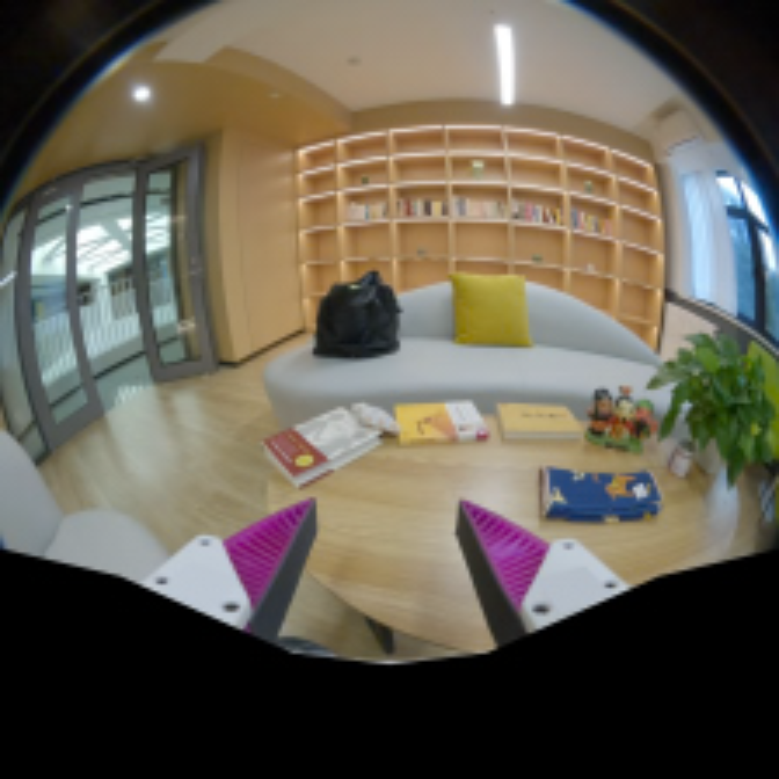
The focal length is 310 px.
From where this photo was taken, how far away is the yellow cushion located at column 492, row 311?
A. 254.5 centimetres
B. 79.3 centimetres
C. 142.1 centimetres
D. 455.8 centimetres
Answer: C
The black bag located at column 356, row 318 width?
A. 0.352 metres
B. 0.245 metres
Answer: A
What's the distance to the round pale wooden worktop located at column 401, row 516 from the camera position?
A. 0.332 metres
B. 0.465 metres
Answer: B
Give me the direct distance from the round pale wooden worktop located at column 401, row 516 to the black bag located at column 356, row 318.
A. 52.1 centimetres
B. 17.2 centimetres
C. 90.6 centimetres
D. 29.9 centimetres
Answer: C
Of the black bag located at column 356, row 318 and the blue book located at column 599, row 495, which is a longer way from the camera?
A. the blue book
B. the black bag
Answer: B
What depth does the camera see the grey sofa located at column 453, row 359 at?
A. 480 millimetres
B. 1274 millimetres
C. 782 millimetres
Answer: B
